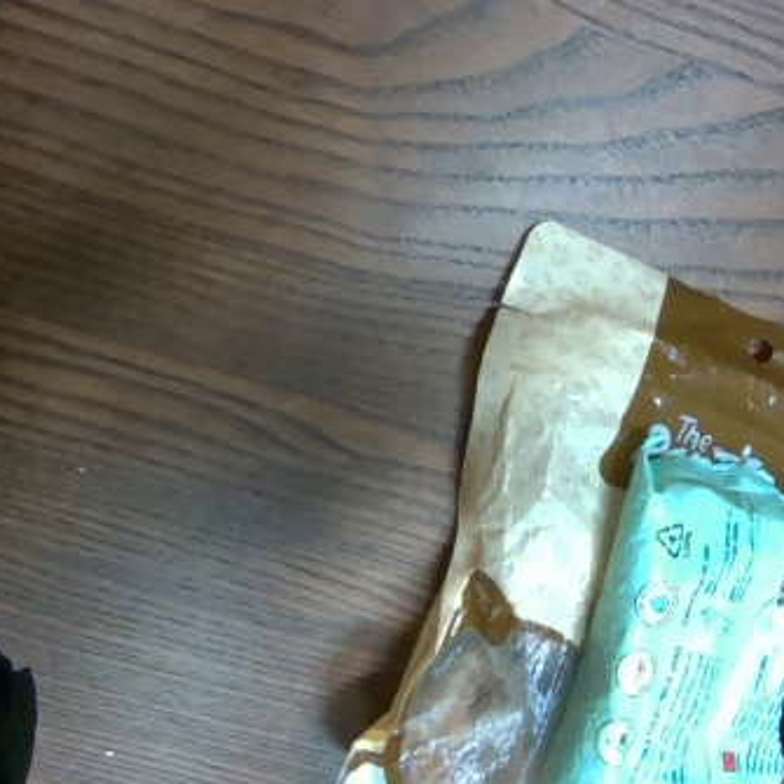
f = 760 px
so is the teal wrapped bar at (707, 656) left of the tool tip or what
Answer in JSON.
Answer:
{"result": false}
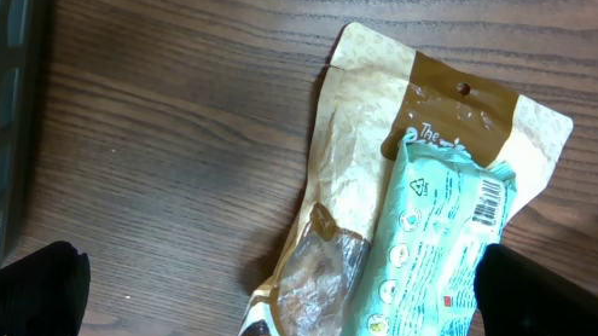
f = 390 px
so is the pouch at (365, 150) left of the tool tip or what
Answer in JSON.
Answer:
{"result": false}
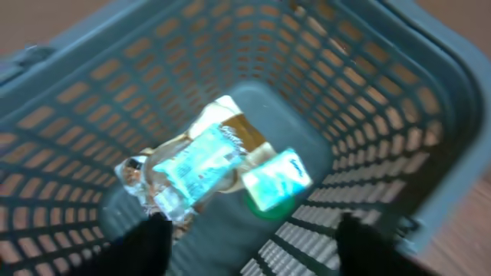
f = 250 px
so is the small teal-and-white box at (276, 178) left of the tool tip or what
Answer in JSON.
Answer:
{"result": false}
